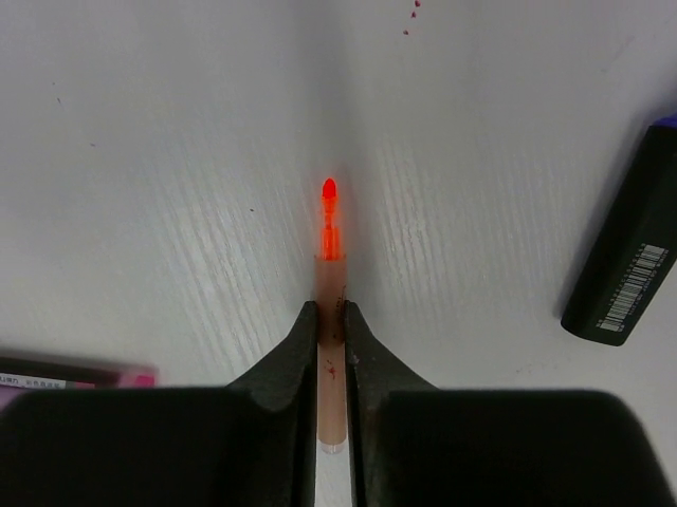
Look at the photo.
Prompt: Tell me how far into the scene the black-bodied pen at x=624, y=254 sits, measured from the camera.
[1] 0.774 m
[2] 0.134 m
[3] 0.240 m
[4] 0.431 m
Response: 2

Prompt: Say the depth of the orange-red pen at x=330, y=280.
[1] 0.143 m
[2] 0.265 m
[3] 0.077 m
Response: 1

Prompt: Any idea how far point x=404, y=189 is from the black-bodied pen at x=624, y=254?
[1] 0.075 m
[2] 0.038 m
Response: 1

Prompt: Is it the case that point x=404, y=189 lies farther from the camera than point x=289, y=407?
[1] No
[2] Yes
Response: 2

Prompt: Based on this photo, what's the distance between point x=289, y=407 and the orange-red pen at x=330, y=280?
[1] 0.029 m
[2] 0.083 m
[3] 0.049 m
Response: 2

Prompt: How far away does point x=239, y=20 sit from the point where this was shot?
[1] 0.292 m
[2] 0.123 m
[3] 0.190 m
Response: 2

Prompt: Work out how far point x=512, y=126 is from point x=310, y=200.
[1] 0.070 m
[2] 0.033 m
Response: 1

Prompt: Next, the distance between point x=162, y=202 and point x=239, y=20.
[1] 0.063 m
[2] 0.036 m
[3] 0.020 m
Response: 1

